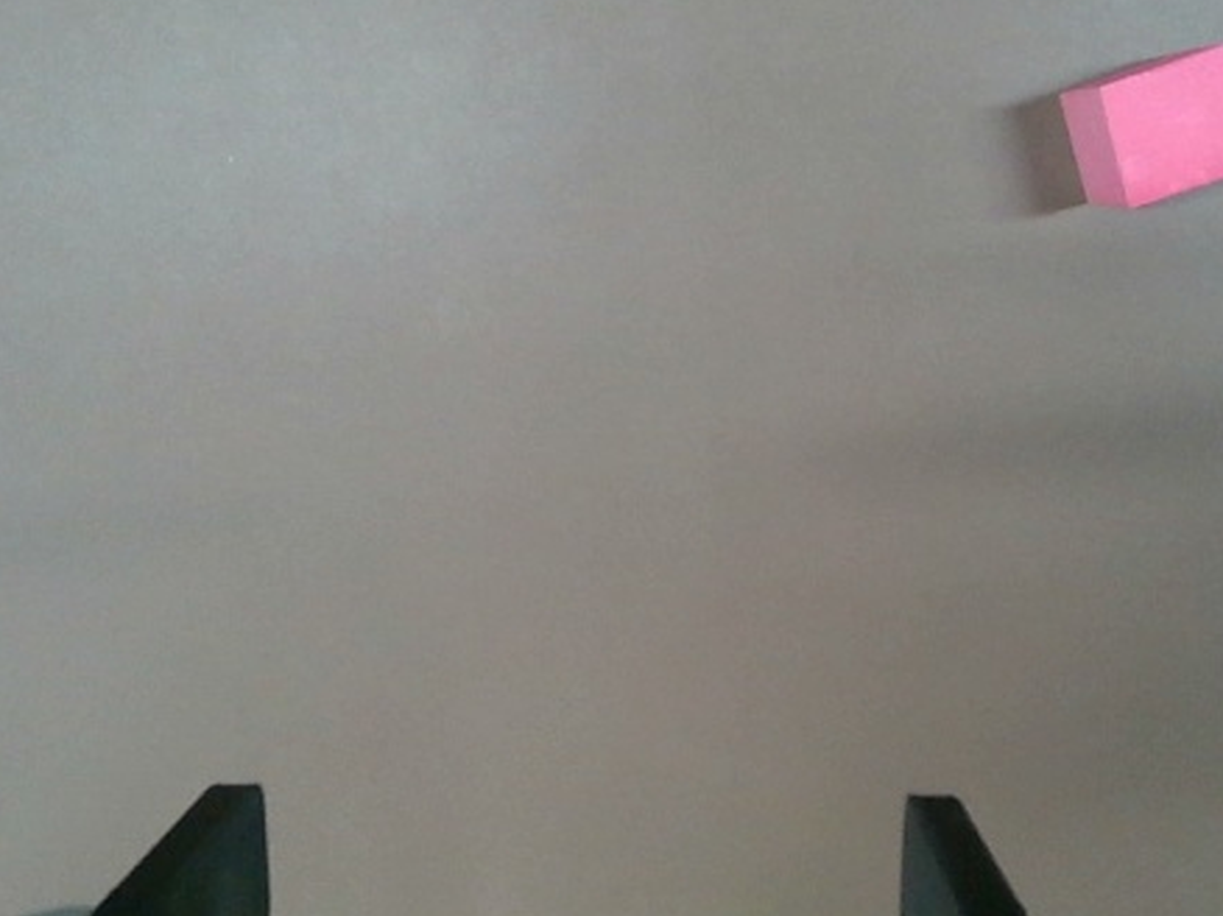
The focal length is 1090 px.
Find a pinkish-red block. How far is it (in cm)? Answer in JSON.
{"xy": [1157, 129], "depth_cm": 50.2}
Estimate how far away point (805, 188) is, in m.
0.57
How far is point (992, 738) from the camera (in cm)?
64.6
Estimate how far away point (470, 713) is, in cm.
65.5
